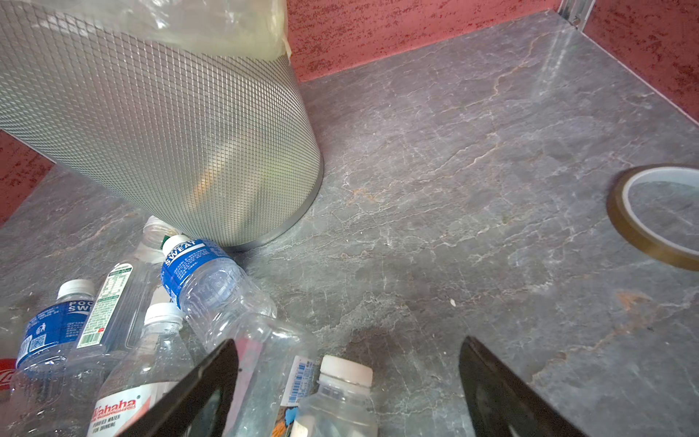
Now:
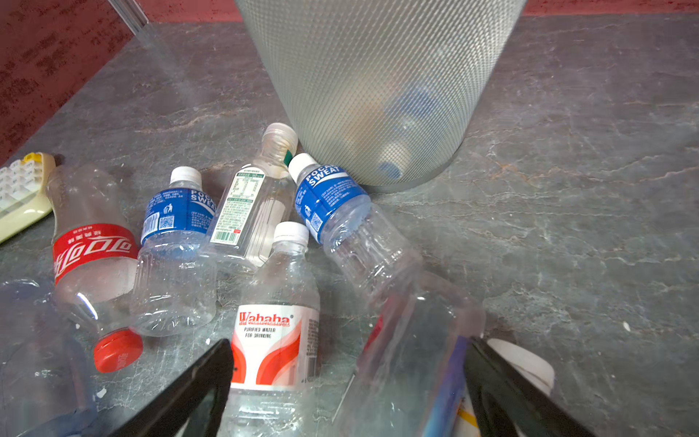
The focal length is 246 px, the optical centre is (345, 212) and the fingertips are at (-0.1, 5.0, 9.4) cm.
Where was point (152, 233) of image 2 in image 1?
[23, 357]
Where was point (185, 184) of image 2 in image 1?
[69, 298]
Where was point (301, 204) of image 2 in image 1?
[163, 284]
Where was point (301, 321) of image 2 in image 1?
[150, 398]
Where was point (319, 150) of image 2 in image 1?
[190, 228]
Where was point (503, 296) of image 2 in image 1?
[356, 309]
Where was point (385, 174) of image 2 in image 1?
[251, 231]
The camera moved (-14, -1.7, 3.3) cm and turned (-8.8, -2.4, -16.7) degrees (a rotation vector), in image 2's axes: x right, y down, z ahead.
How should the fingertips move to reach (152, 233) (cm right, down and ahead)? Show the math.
Match in image 1: (23, 357)
Lens distortion: small
With the camera's turn undone = (23, 357) rotated by (8.8, 2.4, 16.7) degrees = (43, 220)
Shift in x = 43 - 152 = -109 px
Pixels from centre = 43 - 345 = -302 px
Depth = (focal length * move right - pixels from centre * move ahead) / shift = (246 * (-14) - (-302) * 3.3) / (-109) = (-3444 - (-996.6)) / (-109) = -2447.4 / (-109) = 22.5 cm
Right of the camera = (x - centre x) * depth / focal length = (152 - 345) * 22.5 / 246 = -17.7 cm
Down from the camera = (y - centre y) * depth / focal length = (233 - 212) * 22.5 / 246 = 1.9 cm
Offset = (right, down, depth) - fingertips = (-17.7, 1.9, 22.5) - (-0.1, 5.0, 9.4) = (-17.6, -3.1, 13.1) cm
Is that point where the fingertips would close? no
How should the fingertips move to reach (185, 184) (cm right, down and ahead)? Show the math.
Match in image 1: (69, 298)
Lens distortion: small
With the camera's turn undone = (69, 298) rotated by (8.8, 2.4, 16.7) degrees = (88, 180)
Shift in x = 88 - 185 = -97 px
Pixels from centre = 88 - 345 = -257 px
Depth = (focal length * move right - pixels from centre * move ahead) / shift = (246 * (-14) - (-257) * 3.3) / (-97) = (-3444 - (-848.1)) / (-97) = -2595.9 / (-97) = 26.8 cm
Right of the camera ~ -17.5 cm
Down from the camera ~ -2.8 cm
Offset = (right, down, depth) - fingertips = (-17.5, -2.8, 26.8) - (-0.1, 5.0, 9.4) = (-17.4, -7.8, 17.4) cm
Is that point where the fingertips would close? no
